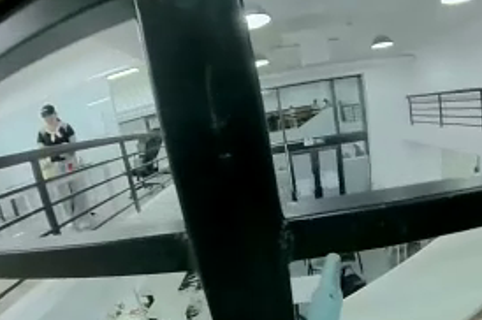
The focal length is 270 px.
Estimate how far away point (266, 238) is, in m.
0.157
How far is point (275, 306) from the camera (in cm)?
17.0
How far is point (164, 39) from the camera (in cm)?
13.2
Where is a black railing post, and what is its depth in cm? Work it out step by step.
Pixel: (217, 162)
Endpoints: (187, 228), (281, 209)
Size in pixels = sqrt((281 - 187)^2 + (228 - 209)^2) = 96 px
Actual size ≈ 5.7 cm
Depth = focal length * actual size / size in pixels = 270 * 5.7 / 96 = 16.0 cm
